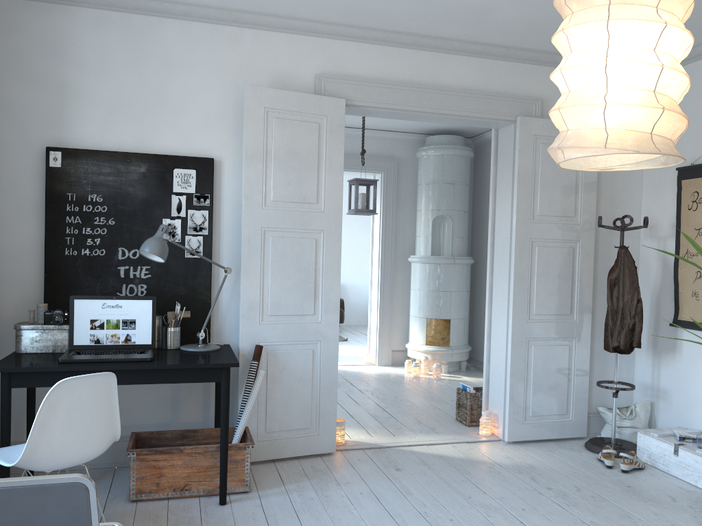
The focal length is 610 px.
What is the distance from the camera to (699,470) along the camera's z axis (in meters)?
3.63

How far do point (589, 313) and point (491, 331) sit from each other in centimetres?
72

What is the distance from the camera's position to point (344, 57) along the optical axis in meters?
4.02

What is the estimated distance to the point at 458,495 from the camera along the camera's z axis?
341cm

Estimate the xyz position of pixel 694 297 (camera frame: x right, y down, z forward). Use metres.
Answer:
(2.36, 0.16, 4.17)

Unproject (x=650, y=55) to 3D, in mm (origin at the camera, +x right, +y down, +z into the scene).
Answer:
(706, -516, 1431)

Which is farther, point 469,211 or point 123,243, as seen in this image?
point 469,211

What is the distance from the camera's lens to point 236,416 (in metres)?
3.92

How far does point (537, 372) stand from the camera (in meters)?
4.41

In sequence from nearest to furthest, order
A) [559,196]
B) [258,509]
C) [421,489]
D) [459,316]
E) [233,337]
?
[258,509]
[421,489]
[233,337]
[559,196]
[459,316]

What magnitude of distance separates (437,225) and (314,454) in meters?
3.75

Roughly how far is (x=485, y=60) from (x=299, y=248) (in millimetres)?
1900

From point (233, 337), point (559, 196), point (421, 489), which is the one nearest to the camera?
point (421, 489)

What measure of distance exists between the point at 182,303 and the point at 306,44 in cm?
184

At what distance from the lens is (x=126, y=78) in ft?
12.0

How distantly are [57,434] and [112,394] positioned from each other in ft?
0.86

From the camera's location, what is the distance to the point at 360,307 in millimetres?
11459

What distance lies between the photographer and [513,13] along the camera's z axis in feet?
12.0

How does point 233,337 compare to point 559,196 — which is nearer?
point 233,337

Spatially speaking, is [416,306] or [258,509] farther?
[416,306]

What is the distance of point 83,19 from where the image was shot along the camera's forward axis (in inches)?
141

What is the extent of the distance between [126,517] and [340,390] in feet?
10.2

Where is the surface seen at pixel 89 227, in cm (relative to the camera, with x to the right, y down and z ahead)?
(-154, -28, 359)
